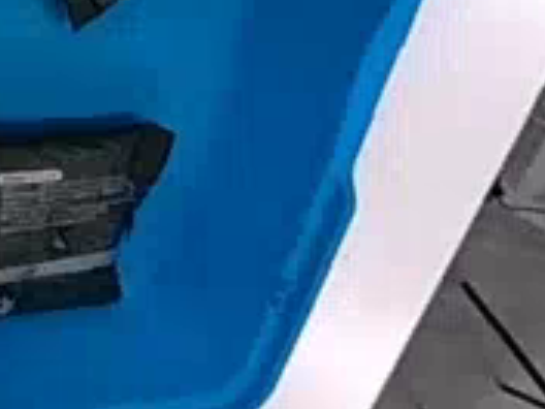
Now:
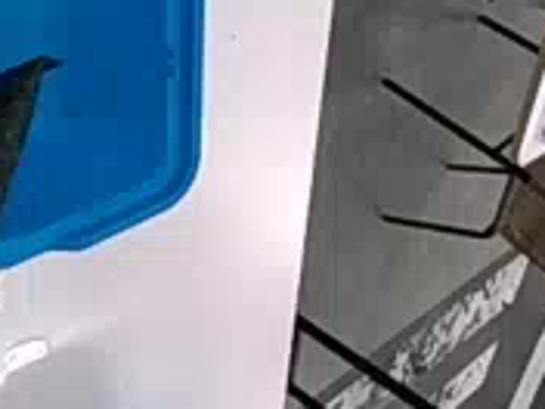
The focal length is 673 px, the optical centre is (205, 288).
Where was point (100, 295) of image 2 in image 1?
out of view
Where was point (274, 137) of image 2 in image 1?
[351, 357]
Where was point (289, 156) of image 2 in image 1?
[359, 378]
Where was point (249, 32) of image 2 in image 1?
[364, 256]
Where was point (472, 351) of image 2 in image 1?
out of view
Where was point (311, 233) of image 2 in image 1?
hidden
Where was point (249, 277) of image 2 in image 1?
out of view
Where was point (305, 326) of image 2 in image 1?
out of view
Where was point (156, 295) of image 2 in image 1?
out of view
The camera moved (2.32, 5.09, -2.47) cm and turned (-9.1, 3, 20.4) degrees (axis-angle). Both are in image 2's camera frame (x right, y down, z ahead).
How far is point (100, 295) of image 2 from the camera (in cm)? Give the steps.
Match in image 1: out of view, so can't triangulate
Depth ≈ 44.4 cm
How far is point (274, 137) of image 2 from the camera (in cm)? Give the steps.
Match in image 1: (351, 357)
Lens distortion: small
Without the rotation = (351, 357) rotated by (9.1, -3, -20.4) degrees = (311, 203)
Parallax in y = 203 − 137 = 66 px
Pixels from centre = 203 − 288 = -85 px
Depth = (focal length × move down − pixels from centre × move ahead) / parallax = (673 × 5.09 − (-85) × (-2.47)) / 66 = (3425.57 − 209.95) / 66 = 3215.62 / 66 = 48.7 cm
